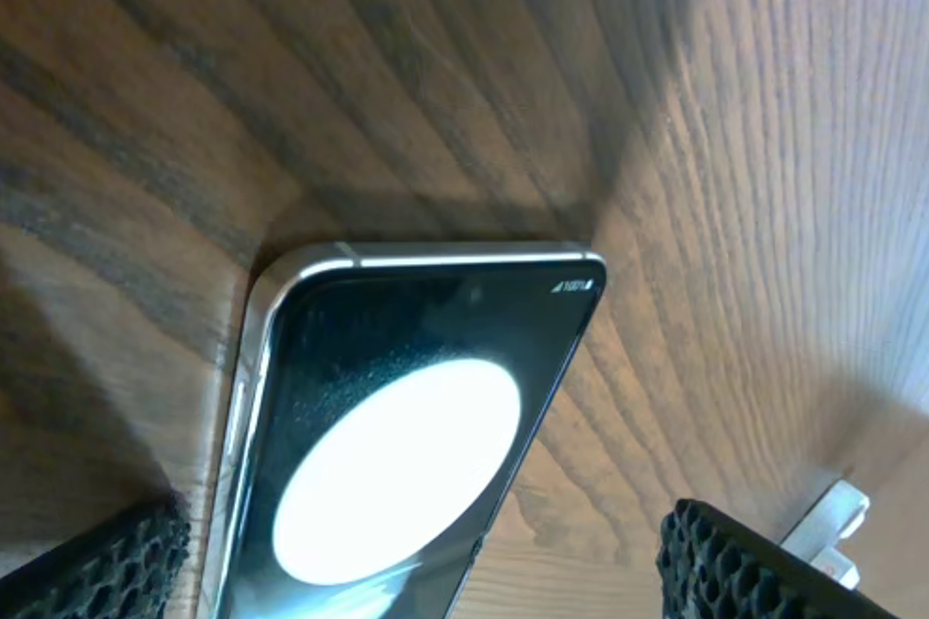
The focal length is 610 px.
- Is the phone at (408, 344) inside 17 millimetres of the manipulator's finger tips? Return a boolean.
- false
